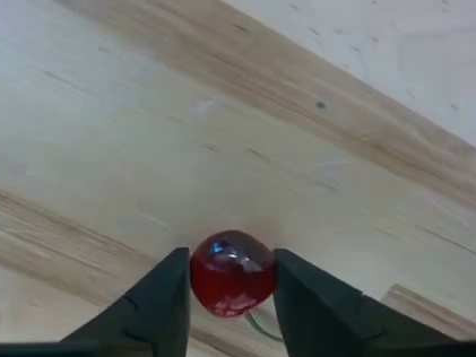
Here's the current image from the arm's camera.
1. Please work out how wide the small round red fruit is. Give it in centimetres.
2.4 centimetres or so.
